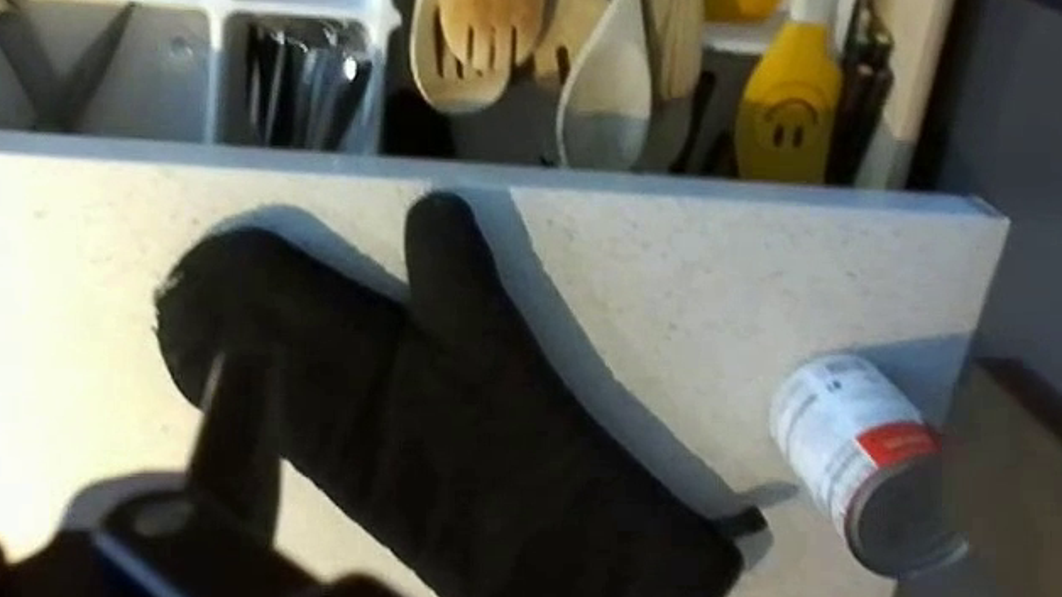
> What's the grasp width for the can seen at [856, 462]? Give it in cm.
7.0 cm.
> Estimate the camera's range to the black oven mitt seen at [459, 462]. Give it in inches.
26.1 in.
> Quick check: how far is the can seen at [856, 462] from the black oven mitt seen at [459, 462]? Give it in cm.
20.1 cm.
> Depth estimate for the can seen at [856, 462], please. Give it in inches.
24.4 in.
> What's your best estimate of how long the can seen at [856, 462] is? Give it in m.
0.128 m.
